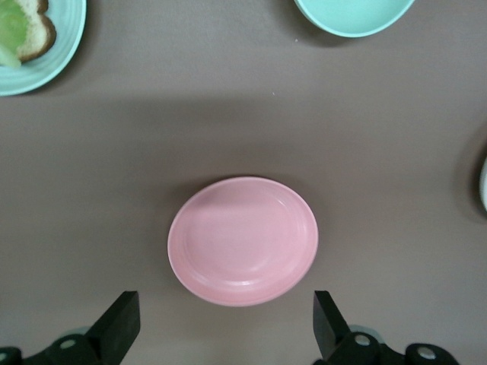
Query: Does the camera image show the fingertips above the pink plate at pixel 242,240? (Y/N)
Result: N.
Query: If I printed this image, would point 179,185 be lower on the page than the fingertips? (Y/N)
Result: N.
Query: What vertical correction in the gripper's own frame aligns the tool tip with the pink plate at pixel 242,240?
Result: Down 3.5 centimetres.
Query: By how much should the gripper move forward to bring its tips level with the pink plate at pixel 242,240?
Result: Approx. 24.1 centimetres.
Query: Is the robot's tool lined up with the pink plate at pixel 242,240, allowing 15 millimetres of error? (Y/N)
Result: N.
